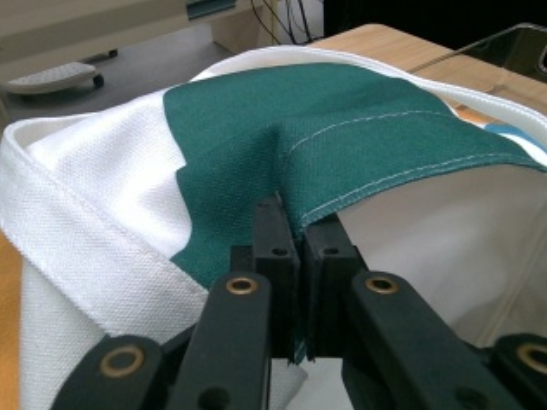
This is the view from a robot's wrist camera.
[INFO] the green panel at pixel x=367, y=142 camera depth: 4.9 in.
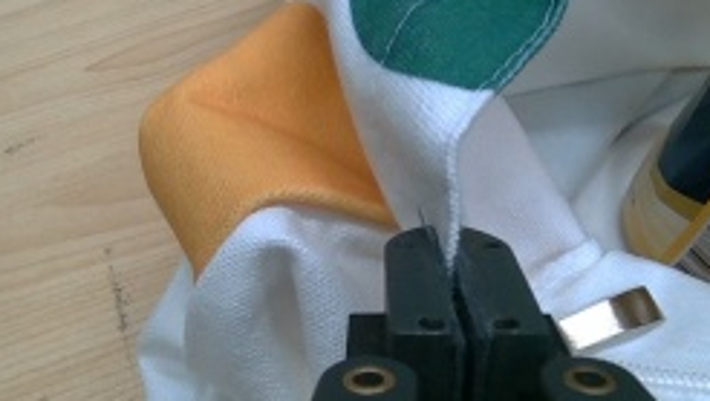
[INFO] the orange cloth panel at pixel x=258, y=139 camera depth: 5.4 in.
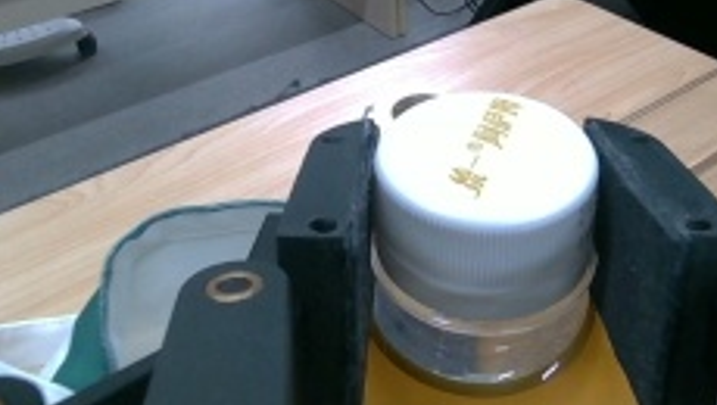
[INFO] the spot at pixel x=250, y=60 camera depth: 71.9 in.
